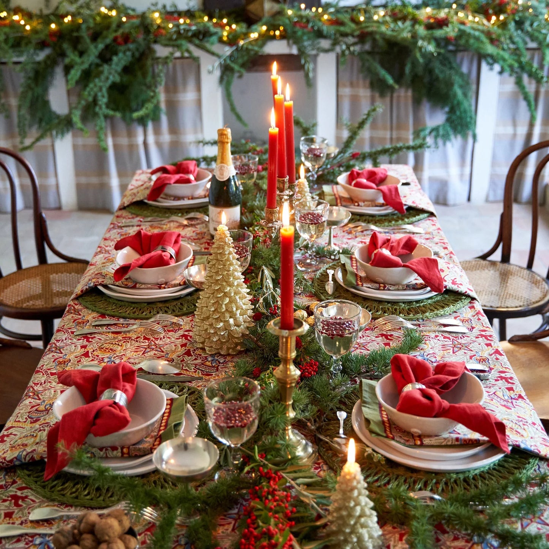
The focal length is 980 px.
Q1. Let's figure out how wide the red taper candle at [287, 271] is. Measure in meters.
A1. around 0.02m

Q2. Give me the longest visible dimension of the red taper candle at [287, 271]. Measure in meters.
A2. around 0.20m

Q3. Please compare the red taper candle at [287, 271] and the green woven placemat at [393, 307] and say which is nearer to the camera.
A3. the red taper candle

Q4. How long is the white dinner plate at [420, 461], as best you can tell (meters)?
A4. around 0.24m

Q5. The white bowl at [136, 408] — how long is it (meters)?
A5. around 0.20m

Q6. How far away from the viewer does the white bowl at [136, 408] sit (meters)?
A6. around 1.81m

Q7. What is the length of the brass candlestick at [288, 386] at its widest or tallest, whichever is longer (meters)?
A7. around 0.24m

